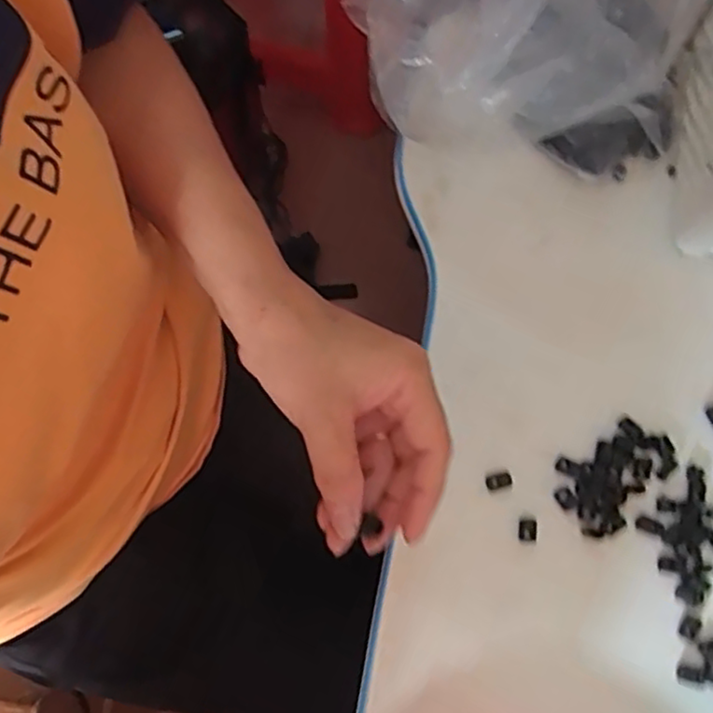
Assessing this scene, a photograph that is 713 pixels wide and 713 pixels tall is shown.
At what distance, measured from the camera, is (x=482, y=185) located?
0.473 metres

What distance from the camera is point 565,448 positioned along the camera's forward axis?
0.421 m

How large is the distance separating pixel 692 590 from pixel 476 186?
0.295m

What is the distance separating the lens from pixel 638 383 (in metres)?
0.435

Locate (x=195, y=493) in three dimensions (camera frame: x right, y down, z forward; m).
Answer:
(-0.115, 0.098, 0.478)

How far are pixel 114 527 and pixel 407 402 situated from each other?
23.9cm

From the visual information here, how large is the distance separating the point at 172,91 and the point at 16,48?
0.116 m

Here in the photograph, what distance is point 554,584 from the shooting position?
0.402m

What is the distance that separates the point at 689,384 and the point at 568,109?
0.640 feet

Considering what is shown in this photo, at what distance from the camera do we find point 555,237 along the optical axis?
1.568 ft

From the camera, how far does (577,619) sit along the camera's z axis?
0.398 m

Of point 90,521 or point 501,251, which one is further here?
point 501,251

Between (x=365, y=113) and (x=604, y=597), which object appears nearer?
(x=604, y=597)

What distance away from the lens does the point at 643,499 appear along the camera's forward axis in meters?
0.416

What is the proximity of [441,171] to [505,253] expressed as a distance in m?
0.075

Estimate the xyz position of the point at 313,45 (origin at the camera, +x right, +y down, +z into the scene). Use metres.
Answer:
(-0.071, -0.508, 1.092)

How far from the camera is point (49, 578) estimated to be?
41.7 centimetres

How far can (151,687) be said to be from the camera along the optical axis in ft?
1.546

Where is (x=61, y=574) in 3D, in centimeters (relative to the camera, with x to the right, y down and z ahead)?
(-18.6, 13.7, 42.1)

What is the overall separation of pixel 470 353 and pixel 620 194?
162mm

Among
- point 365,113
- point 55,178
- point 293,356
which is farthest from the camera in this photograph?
point 365,113

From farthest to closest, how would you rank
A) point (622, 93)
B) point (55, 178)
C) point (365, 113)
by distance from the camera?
point (365, 113) > point (622, 93) > point (55, 178)
